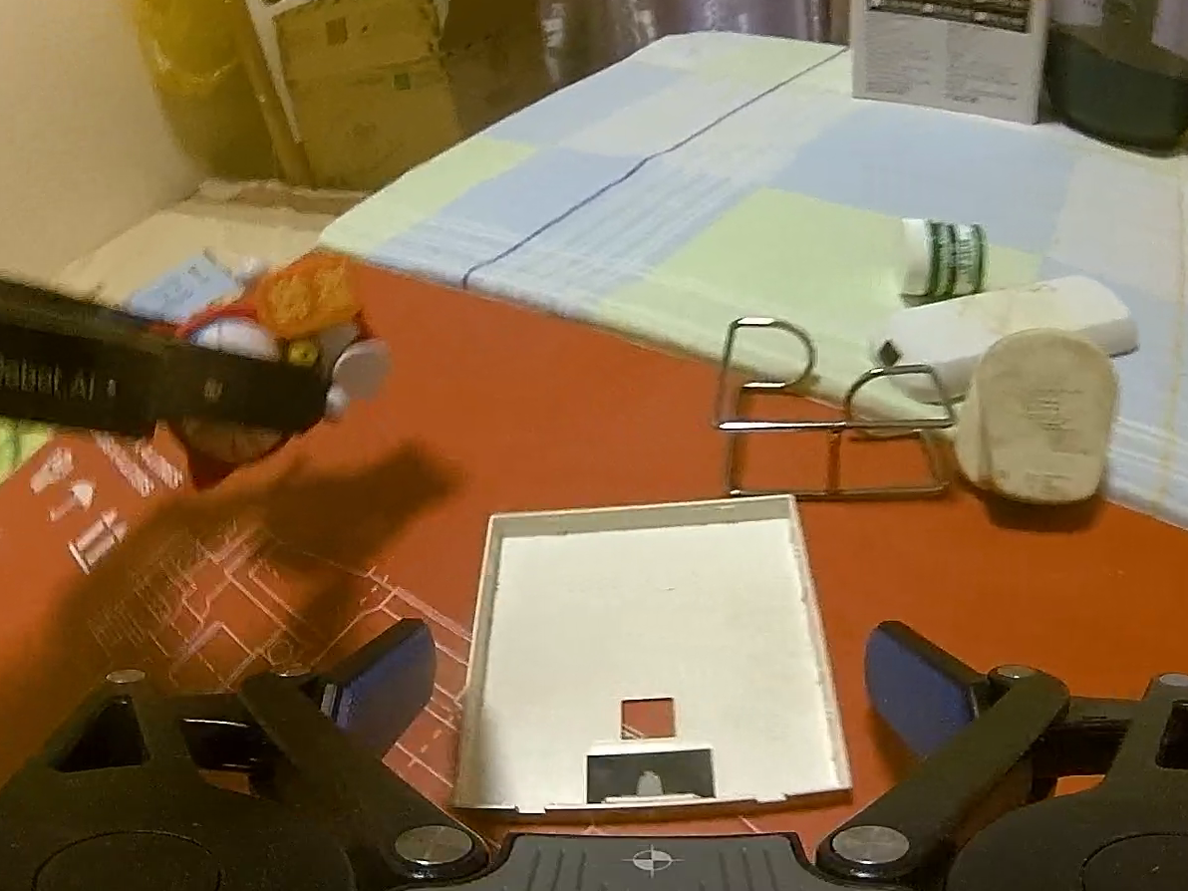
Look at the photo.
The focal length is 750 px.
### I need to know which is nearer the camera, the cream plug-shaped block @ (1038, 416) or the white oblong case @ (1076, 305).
The cream plug-shaped block.

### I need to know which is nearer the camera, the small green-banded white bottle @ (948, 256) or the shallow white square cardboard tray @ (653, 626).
The shallow white square cardboard tray.

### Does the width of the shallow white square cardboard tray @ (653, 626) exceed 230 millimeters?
No.

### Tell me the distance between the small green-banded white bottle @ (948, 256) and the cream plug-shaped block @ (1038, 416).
~0.099 meters.

